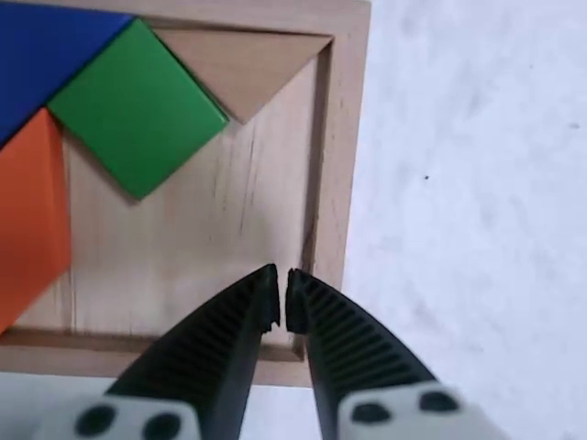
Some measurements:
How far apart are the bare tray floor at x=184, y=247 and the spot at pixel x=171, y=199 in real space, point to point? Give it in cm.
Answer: 1.6 centimeters
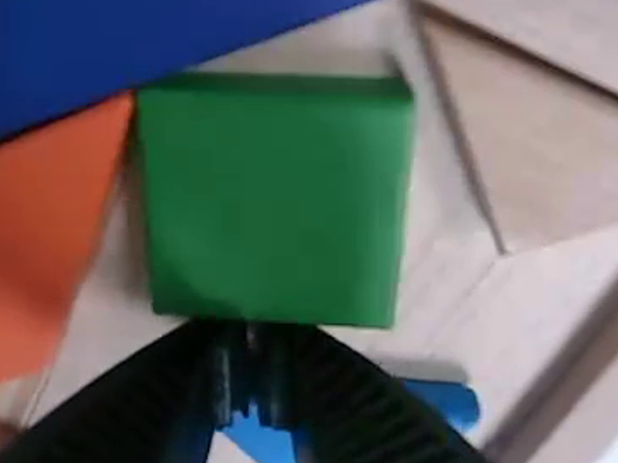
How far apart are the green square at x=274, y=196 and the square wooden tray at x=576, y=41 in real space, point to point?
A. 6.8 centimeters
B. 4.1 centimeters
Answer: B.
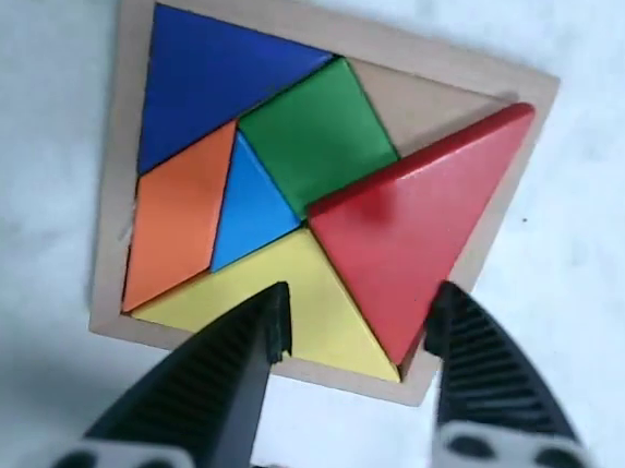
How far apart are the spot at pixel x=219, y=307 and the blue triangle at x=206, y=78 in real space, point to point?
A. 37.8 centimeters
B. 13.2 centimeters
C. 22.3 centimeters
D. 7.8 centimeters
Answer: D.
